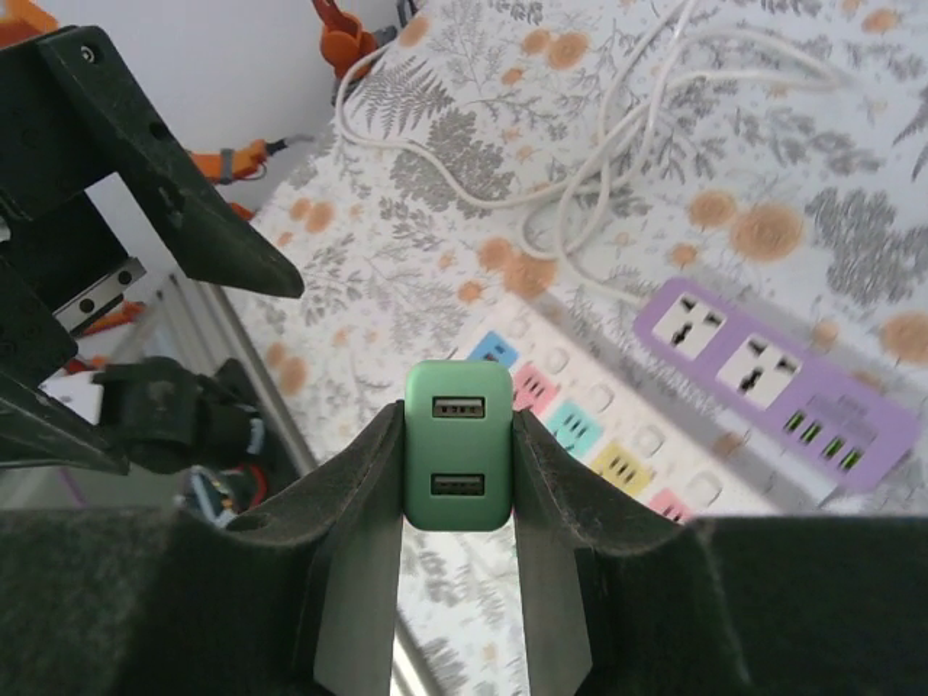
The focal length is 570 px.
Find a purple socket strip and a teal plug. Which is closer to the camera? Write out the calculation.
Purple socket strip: at (785, 387), depth ≈ 31.8 cm
Teal plug: at (458, 399), depth ≈ 13.4 cm
Depths: 13.4 < 31.8
Answer: teal plug
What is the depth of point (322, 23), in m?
0.68
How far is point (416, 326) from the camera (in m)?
0.51
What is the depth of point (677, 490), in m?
0.33
